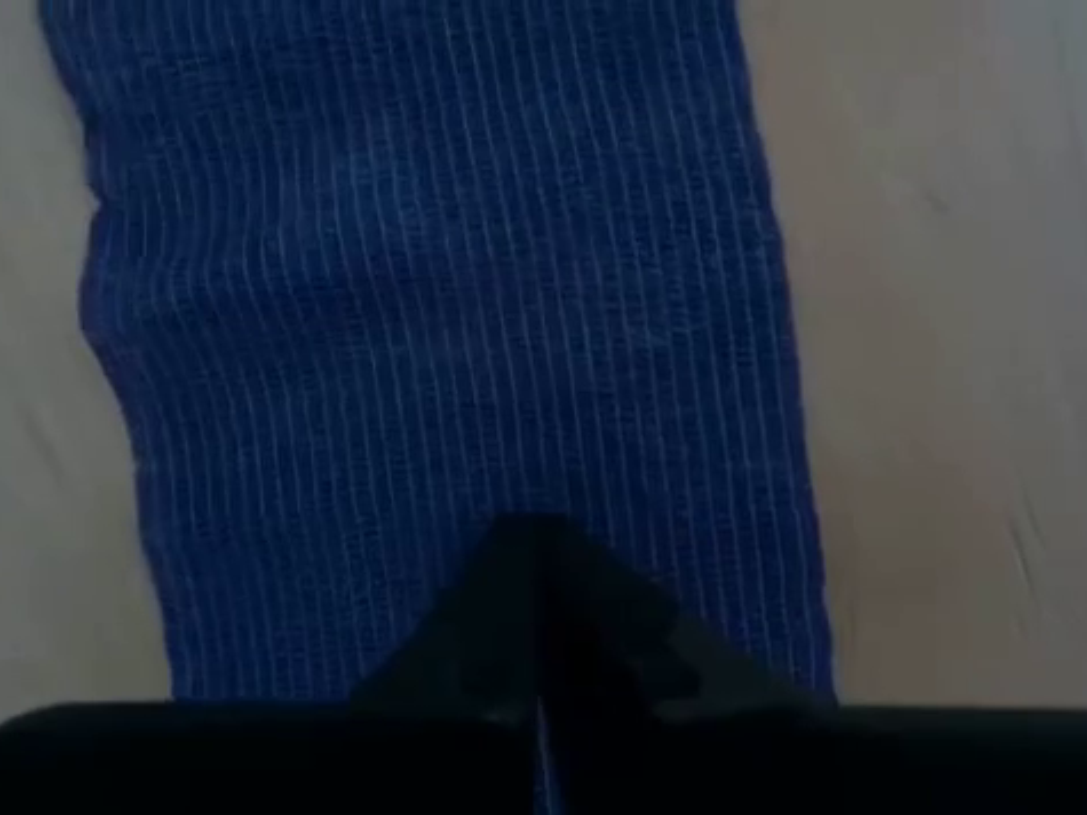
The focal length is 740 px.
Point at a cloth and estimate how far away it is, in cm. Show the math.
Pixel: (438, 301)
Edge pixels: (96, 351), (789, 339)
Apparent size = √((789 - 96)² + (351 - 339)²) = 693 px
Physical size ≈ 10.3 cm
Distance from the camera = focal length × physical size / apparent size = 740 × 10.3 / 693 = 11.0 cm
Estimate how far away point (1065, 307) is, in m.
0.100
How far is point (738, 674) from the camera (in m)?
0.061
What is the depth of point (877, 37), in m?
0.100
